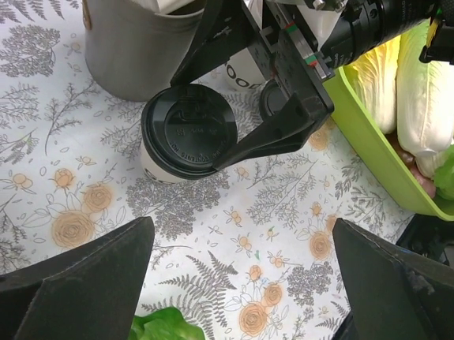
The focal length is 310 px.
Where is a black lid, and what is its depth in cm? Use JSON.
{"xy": [188, 120], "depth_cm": 27.6}
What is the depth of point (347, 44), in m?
0.220
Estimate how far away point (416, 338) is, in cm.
7.8
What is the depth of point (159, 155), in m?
0.266
